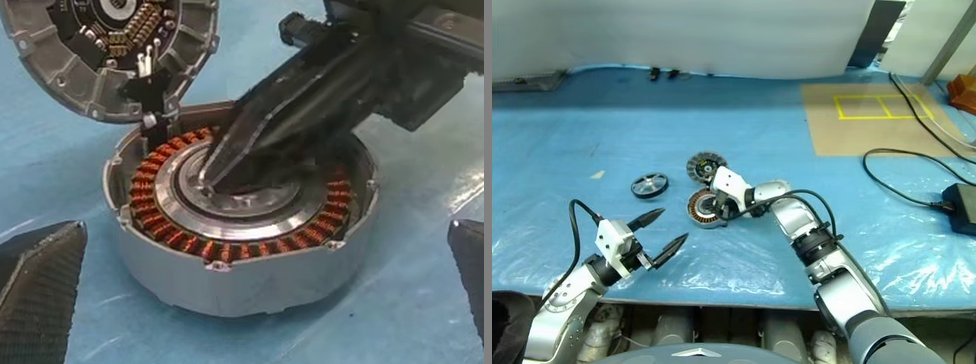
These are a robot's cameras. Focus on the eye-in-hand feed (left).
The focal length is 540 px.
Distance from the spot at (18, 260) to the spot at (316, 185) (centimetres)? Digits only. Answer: 12.1
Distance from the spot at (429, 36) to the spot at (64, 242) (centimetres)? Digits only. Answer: 12.7
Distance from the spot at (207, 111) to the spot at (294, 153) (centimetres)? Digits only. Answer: 5.3
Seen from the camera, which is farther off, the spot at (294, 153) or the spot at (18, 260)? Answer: spot at (294, 153)
